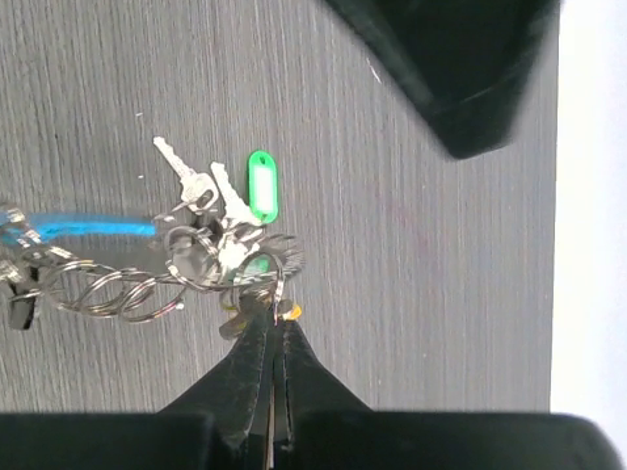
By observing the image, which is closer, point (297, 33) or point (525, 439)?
point (525, 439)

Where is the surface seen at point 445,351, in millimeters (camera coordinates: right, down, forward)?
(126, 112, 496)

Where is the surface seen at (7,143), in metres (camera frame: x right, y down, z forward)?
(-0.148, -0.044, 0.242)

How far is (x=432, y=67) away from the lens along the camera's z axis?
0.086m

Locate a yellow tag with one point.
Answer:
(293, 311)

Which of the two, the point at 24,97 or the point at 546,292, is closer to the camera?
the point at 24,97

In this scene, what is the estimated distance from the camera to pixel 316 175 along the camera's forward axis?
1.236ft

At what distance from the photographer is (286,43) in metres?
0.353

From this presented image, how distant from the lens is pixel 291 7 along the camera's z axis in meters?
0.355

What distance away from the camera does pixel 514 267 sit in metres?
0.576

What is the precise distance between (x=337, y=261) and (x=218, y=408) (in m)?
0.319

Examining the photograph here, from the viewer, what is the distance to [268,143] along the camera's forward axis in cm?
34.6

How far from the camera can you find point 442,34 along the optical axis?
0.082m

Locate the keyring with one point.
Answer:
(104, 294)

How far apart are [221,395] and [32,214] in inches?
8.35

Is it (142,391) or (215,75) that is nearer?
(142,391)

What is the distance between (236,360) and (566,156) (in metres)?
0.642

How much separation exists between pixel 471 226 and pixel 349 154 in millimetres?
181

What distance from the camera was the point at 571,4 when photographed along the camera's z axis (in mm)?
634

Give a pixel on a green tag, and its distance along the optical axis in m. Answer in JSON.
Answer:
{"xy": [261, 187], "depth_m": 0.340}
